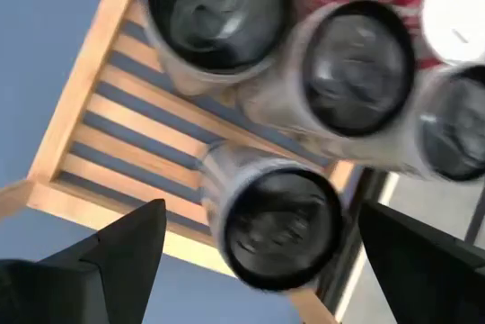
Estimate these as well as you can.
<question>Find the left/right offset of the tall dark-topped can at column 278, row 226 relative to the tips of the gripper. Report lengths in mm. No need to be exact.</question>
<answer>Right: 6 millimeters</answer>
<question>Tell me the along-axis distance from the gripper's tips to the tall dark-topped can at column 278, row 226. Report lengths in mm. No need to be exact.</question>
<answer>6 millimeters</answer>
